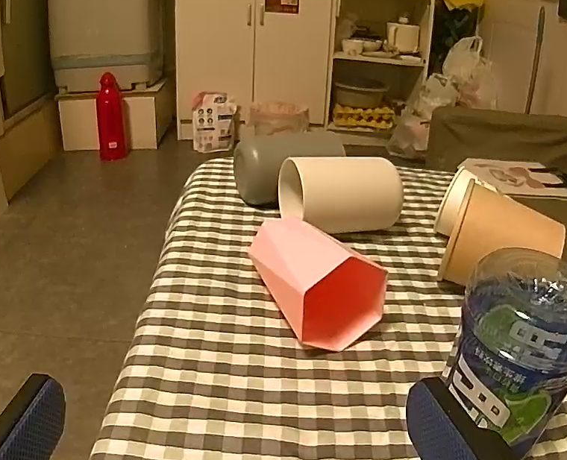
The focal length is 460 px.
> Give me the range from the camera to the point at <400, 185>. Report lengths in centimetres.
40.0 cm
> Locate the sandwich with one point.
not in the image
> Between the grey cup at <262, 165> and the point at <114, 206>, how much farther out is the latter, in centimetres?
108.2 cm
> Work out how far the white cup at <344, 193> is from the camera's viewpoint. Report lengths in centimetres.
38.0 cm
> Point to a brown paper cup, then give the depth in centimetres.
<500, 228>, 30.8 cm
